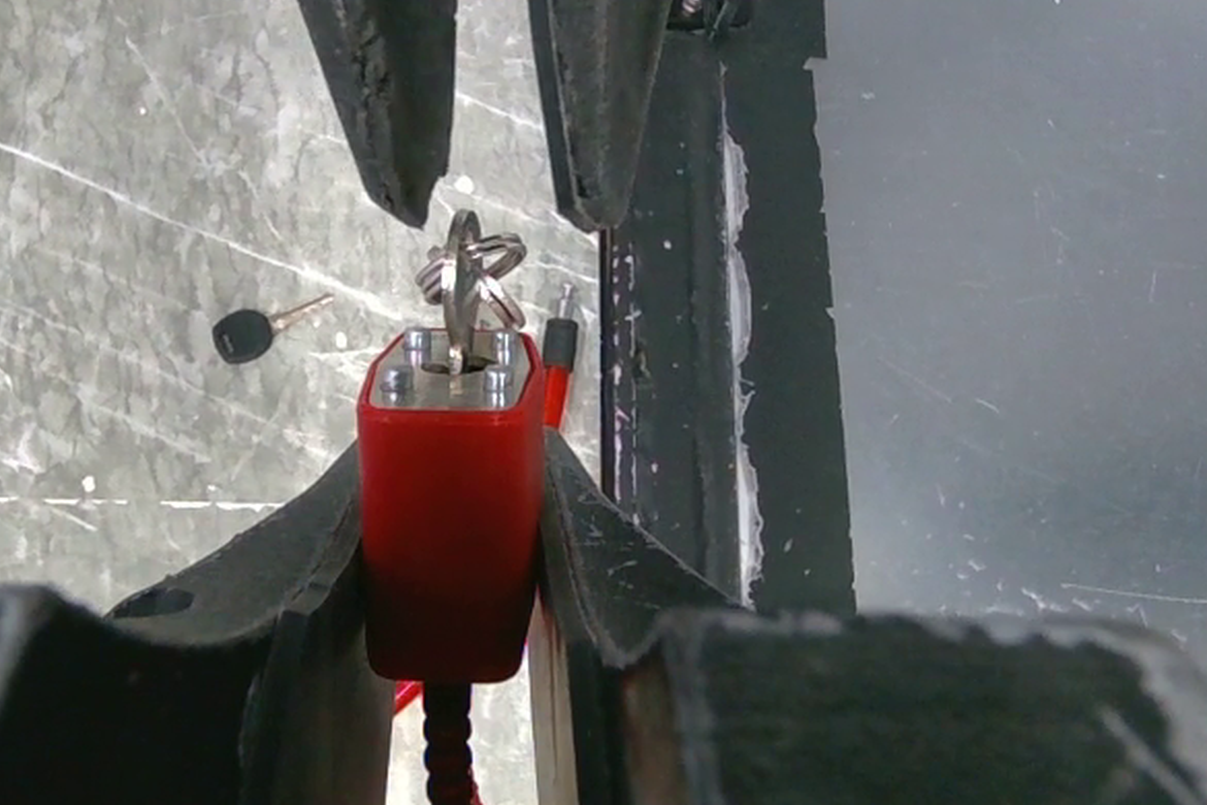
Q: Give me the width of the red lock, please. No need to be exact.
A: 18 millimetres
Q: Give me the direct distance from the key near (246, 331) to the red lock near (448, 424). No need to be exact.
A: 393 millimetres
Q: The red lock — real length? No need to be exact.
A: 32 millimetres
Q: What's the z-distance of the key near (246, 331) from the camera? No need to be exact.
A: 456 millimetres
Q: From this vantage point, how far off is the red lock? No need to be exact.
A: 85 millimetres
